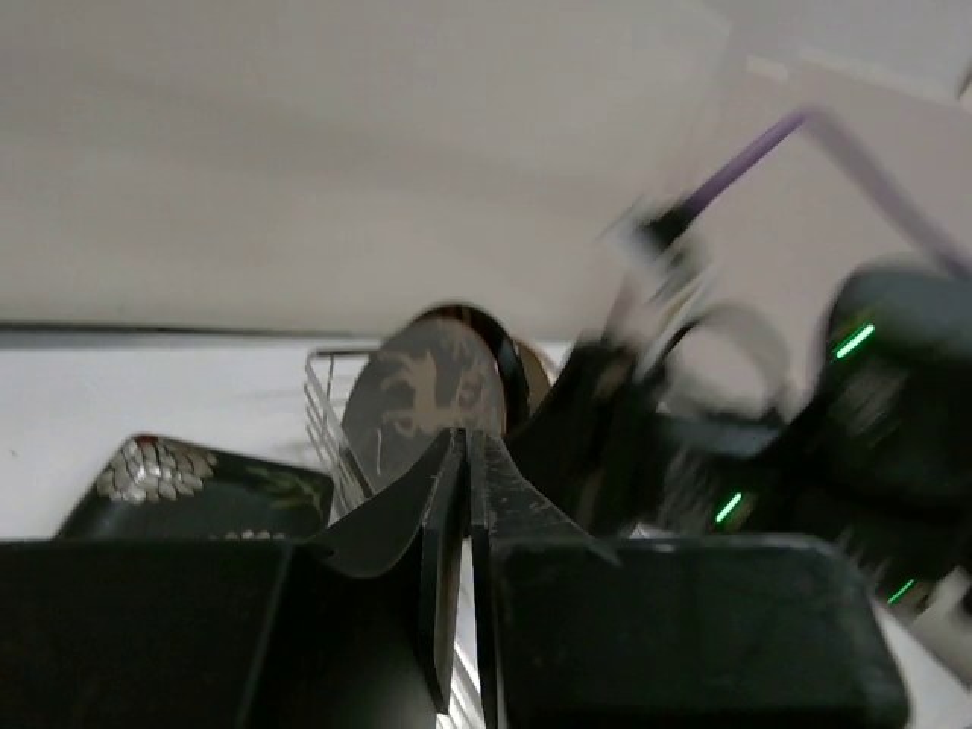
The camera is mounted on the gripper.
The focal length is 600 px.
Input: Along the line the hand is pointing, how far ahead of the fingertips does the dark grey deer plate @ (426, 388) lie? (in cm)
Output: 25.0
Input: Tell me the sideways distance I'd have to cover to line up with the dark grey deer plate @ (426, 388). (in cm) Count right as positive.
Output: -5.2
